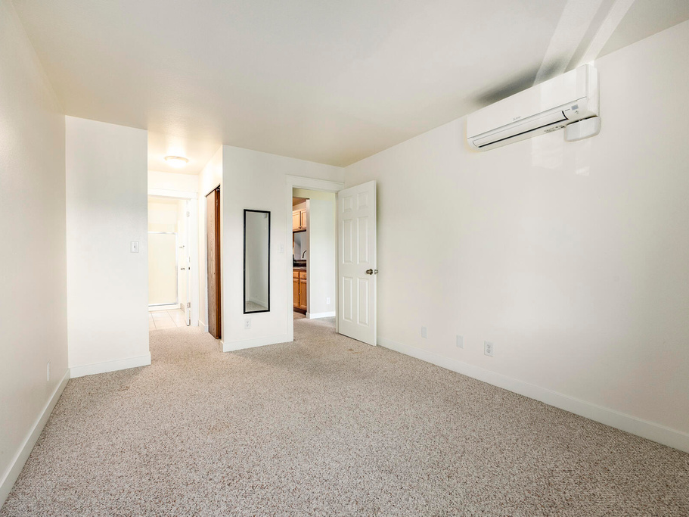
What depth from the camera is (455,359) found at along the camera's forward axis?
3185 millimetres

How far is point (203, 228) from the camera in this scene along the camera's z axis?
481cm

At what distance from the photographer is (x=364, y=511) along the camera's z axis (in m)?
1.42

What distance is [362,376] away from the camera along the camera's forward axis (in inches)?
119

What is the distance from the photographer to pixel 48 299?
89.5 inches

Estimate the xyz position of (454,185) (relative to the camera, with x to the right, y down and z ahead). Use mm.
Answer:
(1070, -715, 3163)

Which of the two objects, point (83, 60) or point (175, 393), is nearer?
point (83, 60)

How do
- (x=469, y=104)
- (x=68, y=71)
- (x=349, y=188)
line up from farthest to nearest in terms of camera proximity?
(x=349, y=188)
(x=469, y=104)
(x=68, y=71)

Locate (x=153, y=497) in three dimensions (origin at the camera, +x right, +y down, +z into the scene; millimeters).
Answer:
(-886, 1103, 1467)

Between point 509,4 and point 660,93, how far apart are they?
112cm

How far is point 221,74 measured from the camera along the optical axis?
7.57 feet

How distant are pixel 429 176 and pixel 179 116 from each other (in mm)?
2521

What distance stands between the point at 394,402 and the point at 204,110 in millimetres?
2943

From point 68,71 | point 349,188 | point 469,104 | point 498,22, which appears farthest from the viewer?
point 349,188

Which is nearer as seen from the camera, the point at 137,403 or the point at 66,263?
the point at 137,403

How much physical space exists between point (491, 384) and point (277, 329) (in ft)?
8.17

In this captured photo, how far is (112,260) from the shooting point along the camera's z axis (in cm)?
311

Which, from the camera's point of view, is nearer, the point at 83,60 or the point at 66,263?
the point at 83,60

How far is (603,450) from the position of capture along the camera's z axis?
191 cm

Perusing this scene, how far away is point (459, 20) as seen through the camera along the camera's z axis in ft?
5.96

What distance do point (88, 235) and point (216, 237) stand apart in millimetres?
1474

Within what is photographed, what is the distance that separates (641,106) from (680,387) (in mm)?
1700

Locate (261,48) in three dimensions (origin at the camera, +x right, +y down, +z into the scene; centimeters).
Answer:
(-53, -133, 203)
